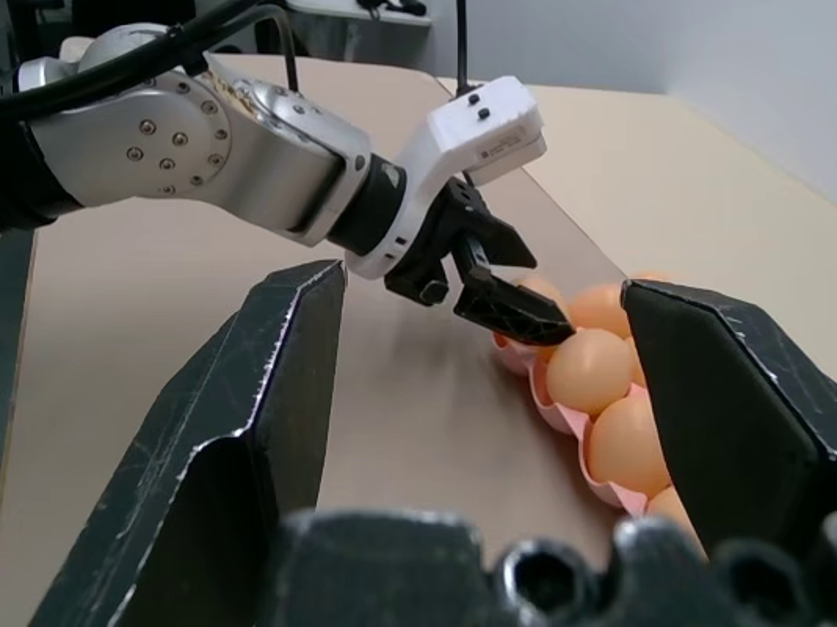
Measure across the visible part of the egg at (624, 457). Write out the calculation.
Real size ≈ 3.7 cm
Opposite edges: (611, 407), (633, 490)
Size in the image = √((633 - 611)² + (490 - 407)²) = 86 px
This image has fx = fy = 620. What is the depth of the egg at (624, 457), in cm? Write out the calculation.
Distance = focal length · real size / size in the image = 620 · 3.7 / 86 = 26.7 cm
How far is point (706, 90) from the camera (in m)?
0.824
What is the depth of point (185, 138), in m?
0.232
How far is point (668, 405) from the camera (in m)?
0.089
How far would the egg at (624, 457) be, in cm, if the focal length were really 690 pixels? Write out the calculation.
Distance = focal length · real size / size in the image = 690 · 3.7 / 86 = 29.7 cm
